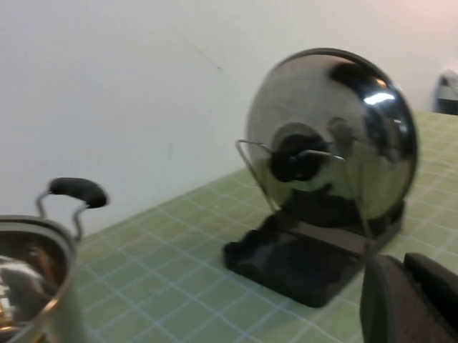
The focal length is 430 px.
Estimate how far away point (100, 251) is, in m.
0.612
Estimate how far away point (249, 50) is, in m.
0.741
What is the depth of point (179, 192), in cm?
73.3
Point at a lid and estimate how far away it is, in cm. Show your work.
Location: (325, 100)
Edge pixels: (312, 50), (349, 224)
Apparent span = sqrt((349 - 312)**2 + (224 - 50)**2) = 178 px
Physical span ~ 19.7 cm
Depth = focal length * physical span / apparent span = 430 * 19.7 / 178 = 47.6 cm
